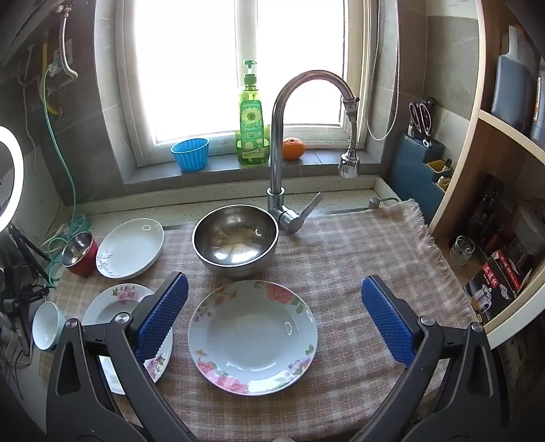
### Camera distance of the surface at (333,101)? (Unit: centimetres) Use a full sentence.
The distance from the camera to the surface at (333,101) is 64.3 cm.

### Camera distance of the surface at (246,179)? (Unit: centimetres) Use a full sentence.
The distance from the camera to the surface at (246,179) is 57.7 cm.

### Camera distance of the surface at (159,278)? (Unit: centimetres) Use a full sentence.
The distance from the camera to the surface at (159,278) is 34.8 cm.

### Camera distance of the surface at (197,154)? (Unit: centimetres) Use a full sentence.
The distance from the camera to the surface at (197,154) is 52.1 cm.

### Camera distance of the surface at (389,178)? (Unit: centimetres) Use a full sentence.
The distance from the camera to the surface at (389,178) is 60.5 cm.

